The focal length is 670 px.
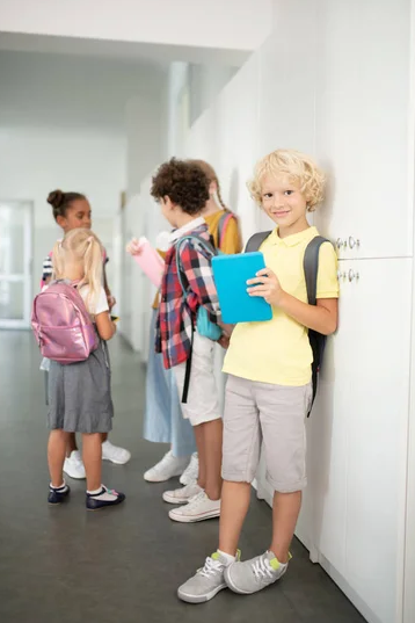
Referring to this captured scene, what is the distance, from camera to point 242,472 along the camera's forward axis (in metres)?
2.18

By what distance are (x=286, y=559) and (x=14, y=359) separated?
6585 millimetres

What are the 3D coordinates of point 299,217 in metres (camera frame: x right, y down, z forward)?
(0.30, -0.30, 2.16)

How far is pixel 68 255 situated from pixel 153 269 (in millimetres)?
385

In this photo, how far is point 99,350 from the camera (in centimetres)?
289

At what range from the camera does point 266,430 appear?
83.5 inches

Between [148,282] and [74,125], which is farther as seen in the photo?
[74,125]

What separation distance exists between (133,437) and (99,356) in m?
1.42

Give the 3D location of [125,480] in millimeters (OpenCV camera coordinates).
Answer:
(-403, 835, 3313)

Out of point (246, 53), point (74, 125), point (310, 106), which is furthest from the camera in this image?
point (74, 125)

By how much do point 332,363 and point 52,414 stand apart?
129 centimetres

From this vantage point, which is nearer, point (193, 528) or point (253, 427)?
point (253, 427)

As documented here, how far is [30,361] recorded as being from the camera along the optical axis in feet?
26.2

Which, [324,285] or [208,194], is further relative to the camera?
[208,194]

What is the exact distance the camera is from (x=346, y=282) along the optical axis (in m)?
2.06

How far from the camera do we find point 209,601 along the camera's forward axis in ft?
6.90

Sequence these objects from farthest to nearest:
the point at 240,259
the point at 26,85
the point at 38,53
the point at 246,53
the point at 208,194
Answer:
the point at 26,85 > the point at 38,53 > the point at 246,53 > the point at 208,194 > the point at 240,259

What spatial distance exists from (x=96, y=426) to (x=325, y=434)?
3.47 ft

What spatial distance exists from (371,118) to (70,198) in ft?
6.24

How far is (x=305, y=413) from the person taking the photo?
2133mm

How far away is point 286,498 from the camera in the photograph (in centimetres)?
214

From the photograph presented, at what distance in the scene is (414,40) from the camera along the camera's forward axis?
1640 mm

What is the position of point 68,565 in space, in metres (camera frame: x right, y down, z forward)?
(-0.48, 0.88, 2.34)
